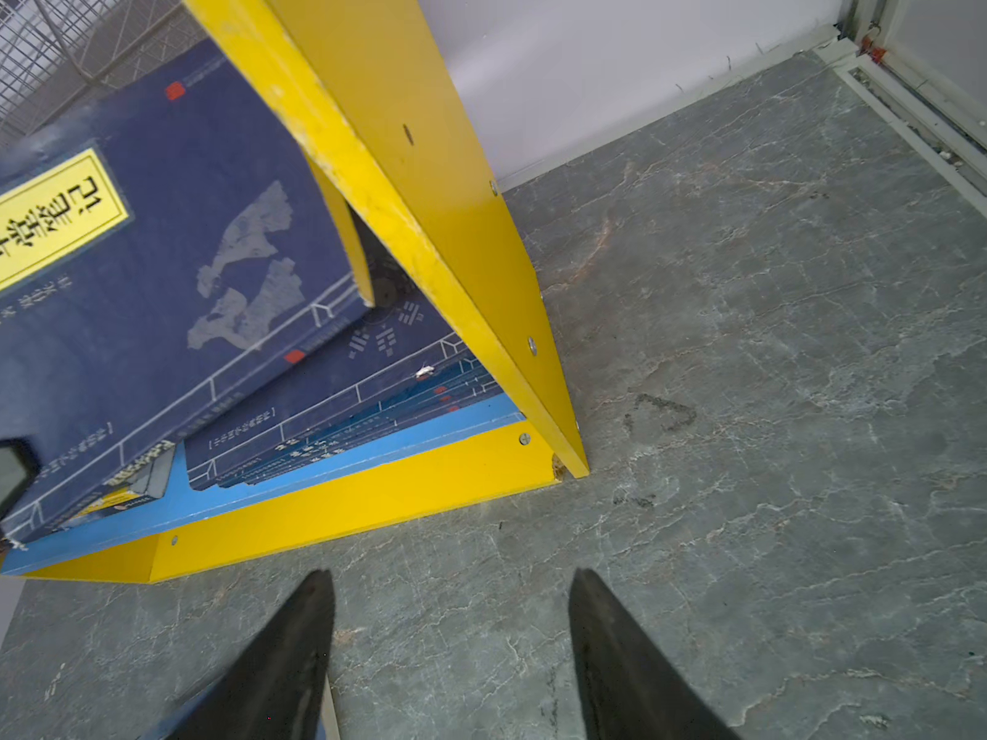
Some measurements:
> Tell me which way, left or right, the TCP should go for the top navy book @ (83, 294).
Left
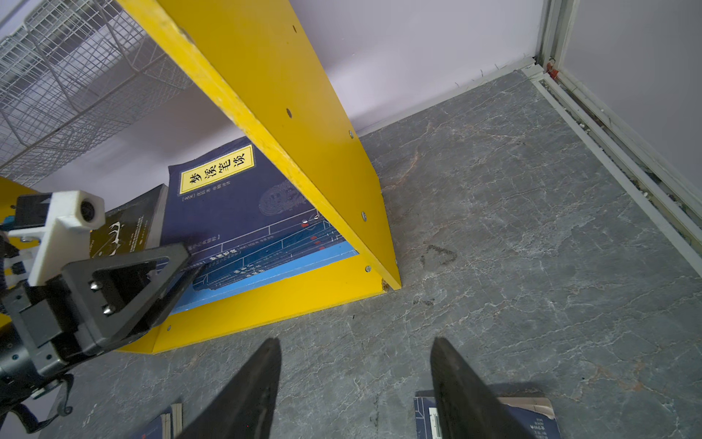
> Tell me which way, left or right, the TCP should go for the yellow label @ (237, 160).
Left
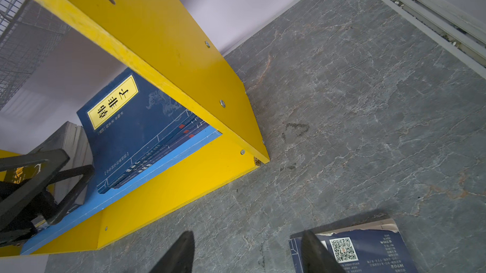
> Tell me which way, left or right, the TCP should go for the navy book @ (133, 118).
Left
